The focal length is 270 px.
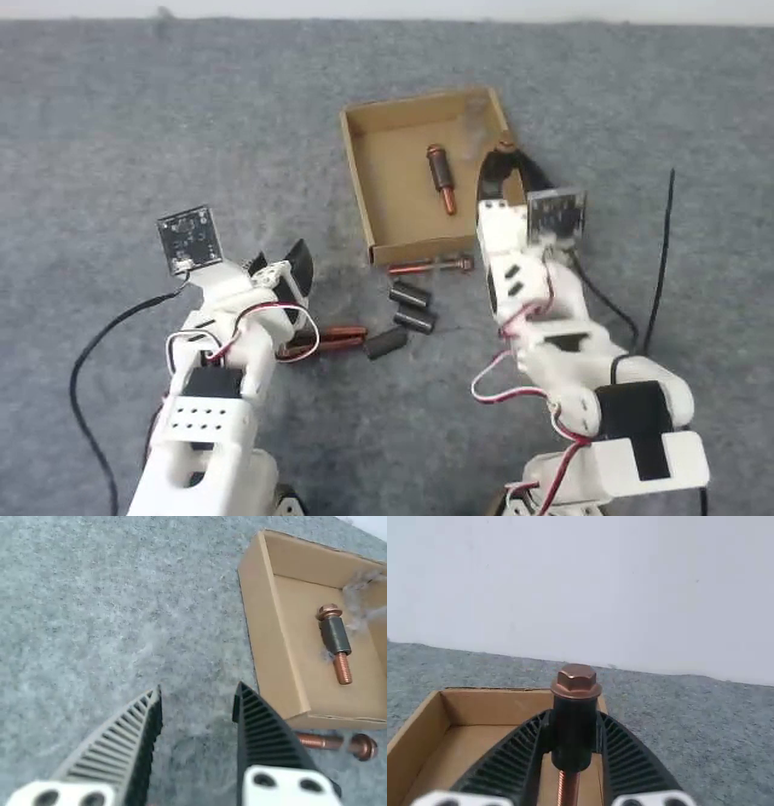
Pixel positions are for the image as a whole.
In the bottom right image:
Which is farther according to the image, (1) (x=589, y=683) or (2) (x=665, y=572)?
(2) (x=665, y=572)

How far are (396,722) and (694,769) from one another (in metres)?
0.284

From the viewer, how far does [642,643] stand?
15.14 inches

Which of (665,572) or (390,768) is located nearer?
(390,768)

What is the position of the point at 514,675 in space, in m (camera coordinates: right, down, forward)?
(-0.097, 0.019, 0.367)

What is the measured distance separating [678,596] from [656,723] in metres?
0.166

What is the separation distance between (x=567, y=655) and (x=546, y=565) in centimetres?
13.0

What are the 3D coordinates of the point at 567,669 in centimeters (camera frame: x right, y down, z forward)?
(-0.8, 0.3, 11.2)

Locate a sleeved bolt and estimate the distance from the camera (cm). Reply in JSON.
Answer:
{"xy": [574, 709], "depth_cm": 10.8}

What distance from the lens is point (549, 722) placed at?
115 millimetres

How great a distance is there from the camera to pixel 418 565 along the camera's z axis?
37.8 cm

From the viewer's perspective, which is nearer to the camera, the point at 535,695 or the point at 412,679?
the point at 535,695

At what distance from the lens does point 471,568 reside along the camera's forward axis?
36.9 centimetres

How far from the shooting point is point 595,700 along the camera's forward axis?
113mm

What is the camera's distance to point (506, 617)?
39.5 centimetres

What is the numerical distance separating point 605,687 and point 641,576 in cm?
14.8

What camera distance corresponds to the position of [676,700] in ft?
1.081

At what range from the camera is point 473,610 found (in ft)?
1.301
